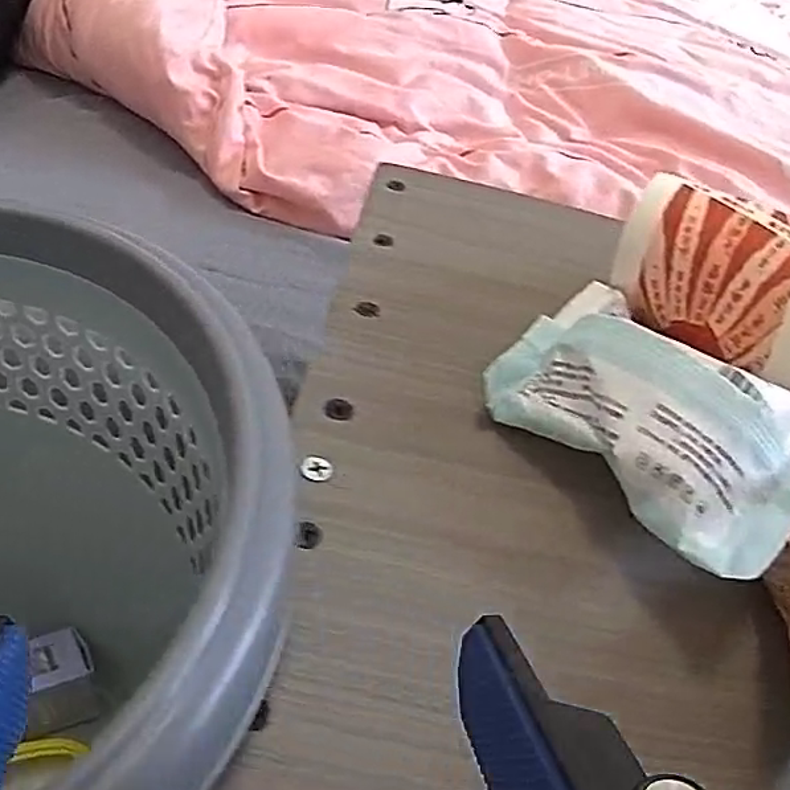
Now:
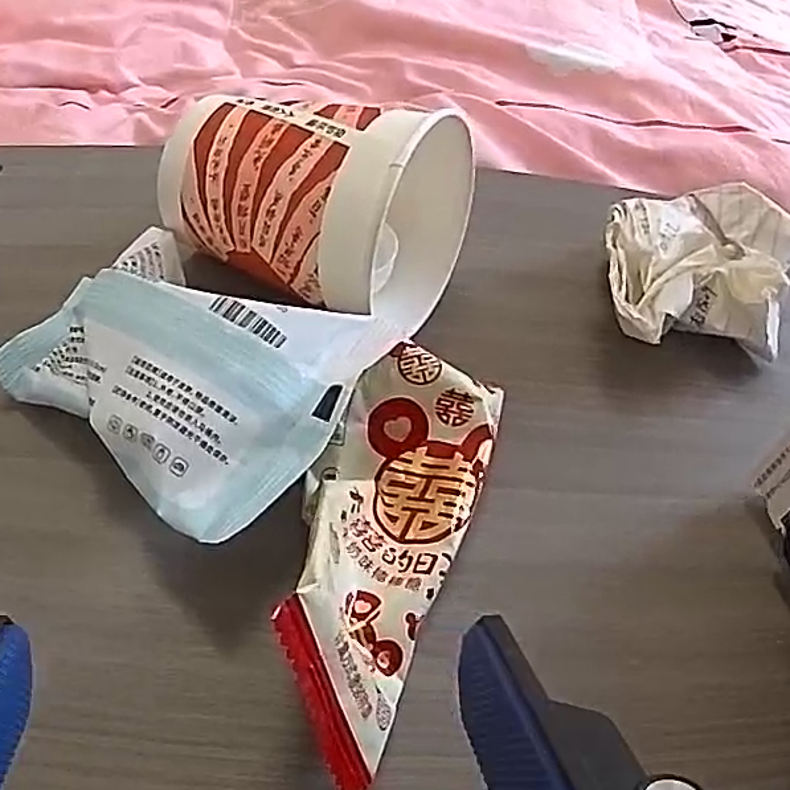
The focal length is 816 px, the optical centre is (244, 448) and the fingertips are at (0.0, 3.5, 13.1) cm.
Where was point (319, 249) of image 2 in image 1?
[774, 338]
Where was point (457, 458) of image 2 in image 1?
out of view
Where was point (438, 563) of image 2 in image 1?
out of view
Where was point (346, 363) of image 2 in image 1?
out of view
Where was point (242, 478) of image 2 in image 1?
[744, 526]
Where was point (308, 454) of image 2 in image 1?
out of view
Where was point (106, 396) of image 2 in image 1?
[632, 433]
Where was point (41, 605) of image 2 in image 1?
[545, 619]
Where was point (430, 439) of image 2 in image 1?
out of view
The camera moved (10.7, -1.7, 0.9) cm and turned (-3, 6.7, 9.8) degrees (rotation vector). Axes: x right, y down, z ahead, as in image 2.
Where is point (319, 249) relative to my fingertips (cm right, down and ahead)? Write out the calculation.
Match in image 1: (774, 338)
Lens distortion: too large to triangulate
Depth by eye ~ 21.3 cm
Right of the camera = (x - centre x) * depth / focal length = (319 - 244) * 21.3 / 816 = 2.0 cm
Down from the camera = (y - centre y) * depth / focal length = (249 - 448) * 21.3 / 816 = -5.2 cm
Offset = (right, down, depth) - fingertips = (2.0, -5.2, 21.3) - (0.0, 3.5, 13.1) = (2.0, -8.7, 8.2) cm
Would closing now pinch that exact spot? no
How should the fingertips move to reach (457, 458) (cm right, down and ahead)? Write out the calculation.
Match in image 1: out of view, so can't triangulate
Depth by eye ~ 20.2 cm
Right of the camera = (x - centre x) * depth / focal length = (457 - 244) * 20.2 / 816 = 5.3 cm
Down from the camera = (y - centre y) * depth / focal length = (458 - 448) * 20.2 / 816 = 0.2 cm
Offset = (right, down, depth) - fingertips = (5.3, 0.2, 20.2) - (0.0, 3.5, 13.1) = (5.3, -3.3, 7.1) cm
Would closing now pinch that exact spot? no
